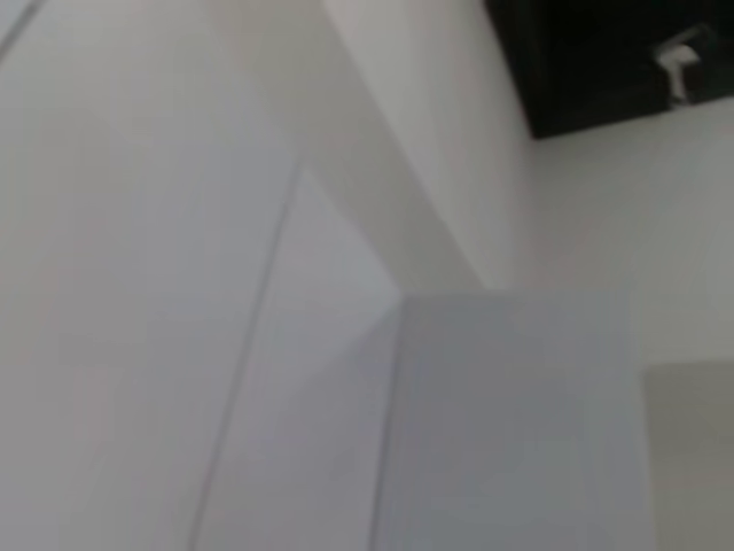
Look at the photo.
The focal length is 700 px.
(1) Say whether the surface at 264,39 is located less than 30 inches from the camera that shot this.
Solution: No
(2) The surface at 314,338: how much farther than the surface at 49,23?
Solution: 13.7 inches
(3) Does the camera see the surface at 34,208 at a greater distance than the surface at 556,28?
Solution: No
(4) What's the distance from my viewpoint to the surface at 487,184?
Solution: 80.3 inches
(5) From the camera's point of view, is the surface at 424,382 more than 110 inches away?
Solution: No
